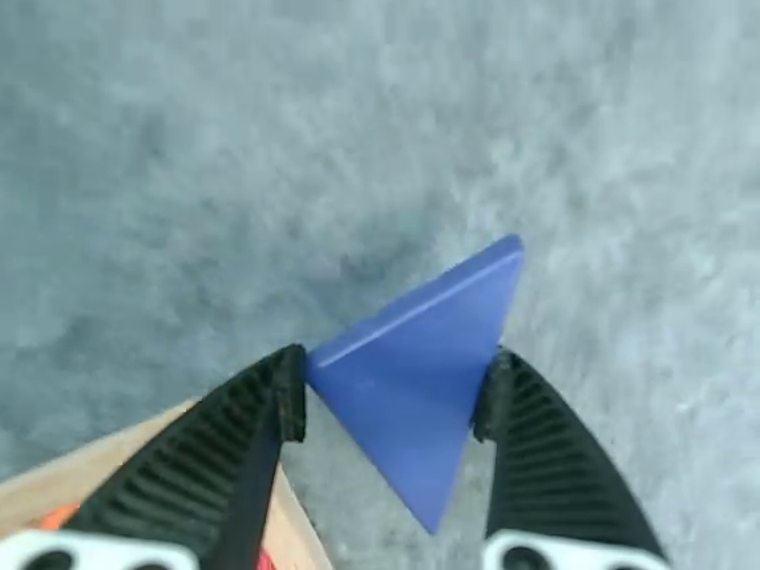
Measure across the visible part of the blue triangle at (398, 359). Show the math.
Physical size ≈ 3.1 cm
Edge pixels: (336, 339), (480, 386)
Size in the image = √((480 - 336)² + (386 - 339)²) = 151 px
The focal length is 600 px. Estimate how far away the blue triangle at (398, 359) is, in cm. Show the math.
Depth = focal length · physical size / size in the image = 600 · 3.1 / 151 = 12.3 cm
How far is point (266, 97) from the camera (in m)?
0.126
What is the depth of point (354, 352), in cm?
11.4
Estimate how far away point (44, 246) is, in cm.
14.1
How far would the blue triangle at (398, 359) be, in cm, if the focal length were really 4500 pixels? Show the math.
Depth = focal length · physical size / size in the image = 4500 · 3.1 / 151 = 92.4 cm
